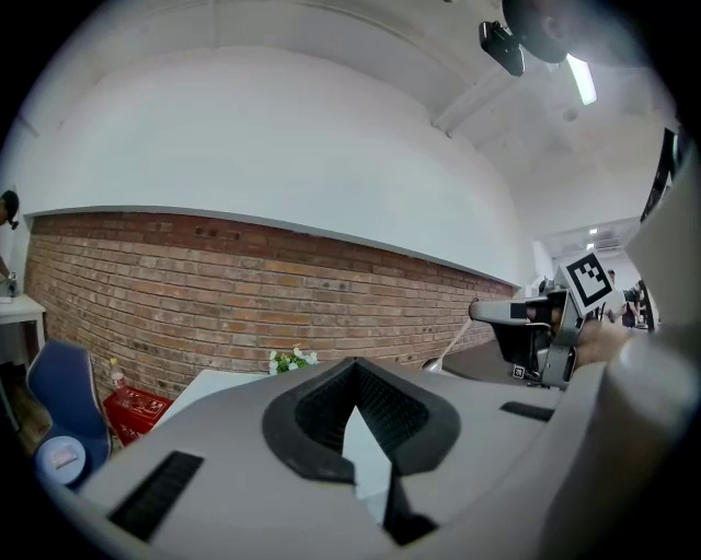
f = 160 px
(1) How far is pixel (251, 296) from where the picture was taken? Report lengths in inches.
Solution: Around 26.2 inches
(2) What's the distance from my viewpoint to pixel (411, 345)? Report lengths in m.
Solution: Around 0.971 meters
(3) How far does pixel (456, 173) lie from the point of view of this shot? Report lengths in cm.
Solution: Around 112.9 centimeters
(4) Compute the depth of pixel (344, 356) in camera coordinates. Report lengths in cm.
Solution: Around 80.5 centimeters
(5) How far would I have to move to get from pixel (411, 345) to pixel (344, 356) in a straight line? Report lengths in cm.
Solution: Around 44.9 centimeters
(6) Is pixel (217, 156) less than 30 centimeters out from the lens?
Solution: No
